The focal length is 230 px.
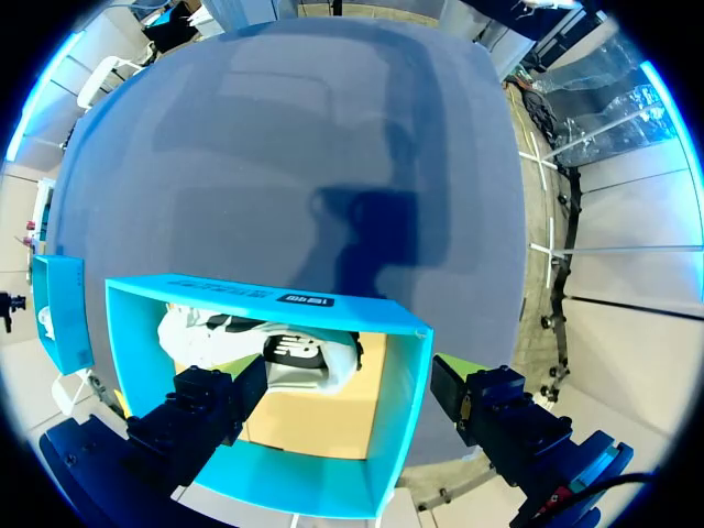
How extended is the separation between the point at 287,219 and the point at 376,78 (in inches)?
11.82

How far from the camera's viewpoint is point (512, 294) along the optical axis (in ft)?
1.042

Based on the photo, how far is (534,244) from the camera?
3.603 ft

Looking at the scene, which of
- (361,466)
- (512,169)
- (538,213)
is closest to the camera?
(361,466)

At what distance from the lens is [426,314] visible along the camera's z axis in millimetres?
313

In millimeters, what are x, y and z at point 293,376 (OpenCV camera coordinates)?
(-63, 119, 233)

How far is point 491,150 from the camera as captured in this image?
315mm

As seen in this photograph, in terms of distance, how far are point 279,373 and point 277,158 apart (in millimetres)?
293

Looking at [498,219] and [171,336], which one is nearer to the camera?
[171,336]

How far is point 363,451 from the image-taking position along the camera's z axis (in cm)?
30.9

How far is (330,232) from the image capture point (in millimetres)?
309

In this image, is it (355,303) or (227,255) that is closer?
(355,303)

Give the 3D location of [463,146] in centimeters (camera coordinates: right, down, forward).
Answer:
(18.7, -20.2, 31.3)

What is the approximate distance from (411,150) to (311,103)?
7.08 inches

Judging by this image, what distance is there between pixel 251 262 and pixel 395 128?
297 mm

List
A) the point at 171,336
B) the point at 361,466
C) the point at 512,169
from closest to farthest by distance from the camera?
the point at 171,336, the point at 361,466, the point at 512,169

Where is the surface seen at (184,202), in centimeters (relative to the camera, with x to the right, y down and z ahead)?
(-27.6, -11.0, 30.3)

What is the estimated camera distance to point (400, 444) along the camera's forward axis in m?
0.177

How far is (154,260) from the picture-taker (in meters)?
0.303

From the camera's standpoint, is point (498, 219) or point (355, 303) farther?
point (498, 219)

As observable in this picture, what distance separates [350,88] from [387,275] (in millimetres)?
319

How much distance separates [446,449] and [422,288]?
0.325 m

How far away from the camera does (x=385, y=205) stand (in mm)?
311
